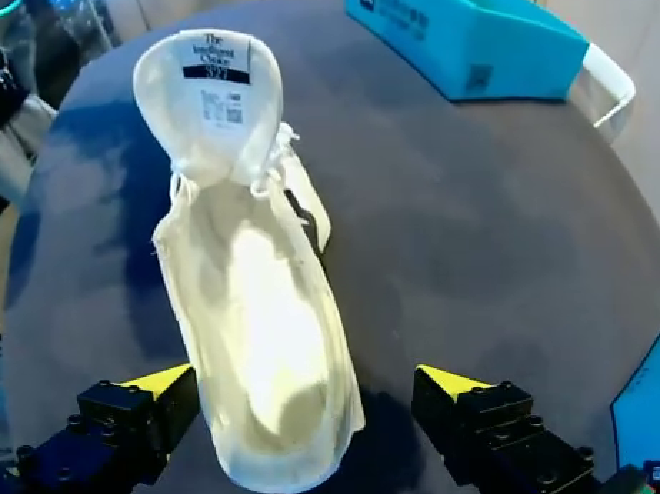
[request] What's the camera's distance to pixel (162, 103), in inches? Just the number.
[reply] 4.6
[request] Please tell me the depth of pixel (100, 319) as seen from the camera. (in inches) Just the number.
[reply] 8.3
[request] camera distance: pixel (277, 110) less than pixel (130, 406)?
[reply] no
